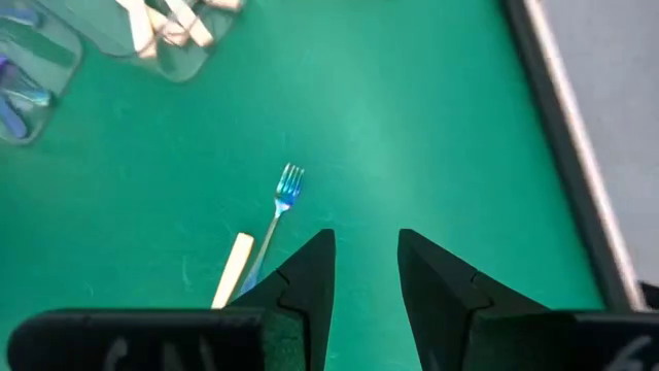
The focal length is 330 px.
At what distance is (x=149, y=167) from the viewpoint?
14.91 inches

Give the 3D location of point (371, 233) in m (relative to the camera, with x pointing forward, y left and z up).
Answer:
(0.385, -0.045, -0.053)

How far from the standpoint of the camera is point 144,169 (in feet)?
1.243

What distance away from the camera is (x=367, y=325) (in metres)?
0.384

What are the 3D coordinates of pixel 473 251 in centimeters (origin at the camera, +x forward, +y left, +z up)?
(38.6, -16.5, -7.5)

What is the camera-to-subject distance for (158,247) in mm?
379

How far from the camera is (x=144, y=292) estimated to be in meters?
0.379

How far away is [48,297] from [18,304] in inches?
1.42

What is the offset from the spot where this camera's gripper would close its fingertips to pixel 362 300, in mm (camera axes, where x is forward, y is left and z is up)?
(275, -25, -113)

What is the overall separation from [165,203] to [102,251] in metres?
0.092

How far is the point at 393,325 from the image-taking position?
0.385 meters

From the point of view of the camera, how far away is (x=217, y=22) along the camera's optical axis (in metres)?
0.373

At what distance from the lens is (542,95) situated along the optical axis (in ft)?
1.249

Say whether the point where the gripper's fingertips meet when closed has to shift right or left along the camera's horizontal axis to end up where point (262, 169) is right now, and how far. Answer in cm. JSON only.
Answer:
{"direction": "left", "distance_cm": 9.2}

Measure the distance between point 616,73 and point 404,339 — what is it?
15.99 inches

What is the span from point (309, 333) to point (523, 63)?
433mm

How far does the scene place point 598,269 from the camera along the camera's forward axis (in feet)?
1.252

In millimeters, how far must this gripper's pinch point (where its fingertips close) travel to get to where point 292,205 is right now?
279

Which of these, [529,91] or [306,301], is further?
[529,91]

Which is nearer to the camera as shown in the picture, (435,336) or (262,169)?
(435,336)

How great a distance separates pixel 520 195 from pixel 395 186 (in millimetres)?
148

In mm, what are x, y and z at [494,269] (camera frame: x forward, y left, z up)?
(386, -191, -96)

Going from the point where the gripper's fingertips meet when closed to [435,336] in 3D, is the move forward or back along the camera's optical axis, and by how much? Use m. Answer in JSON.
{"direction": "back", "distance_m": 0.035}

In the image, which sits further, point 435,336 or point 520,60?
point 520,60

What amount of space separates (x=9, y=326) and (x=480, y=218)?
1.840 feet
